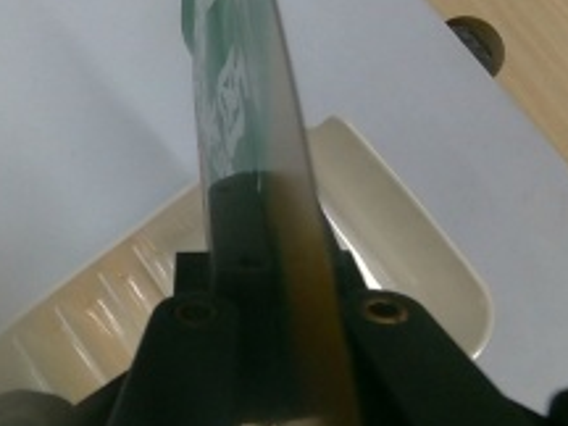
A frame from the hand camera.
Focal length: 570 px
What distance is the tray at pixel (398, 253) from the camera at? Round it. Its depth is about 0.31 metres.
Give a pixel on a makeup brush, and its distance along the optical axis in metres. No makeup brush in view, so I can't say.
